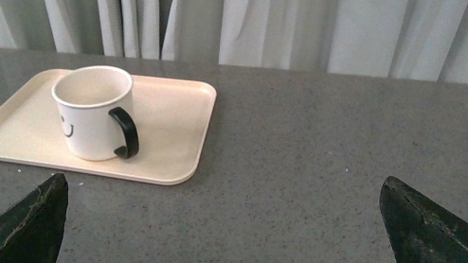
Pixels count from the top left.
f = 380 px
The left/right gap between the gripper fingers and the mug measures 10.8cm left.
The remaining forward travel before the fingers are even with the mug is 28.8cm.
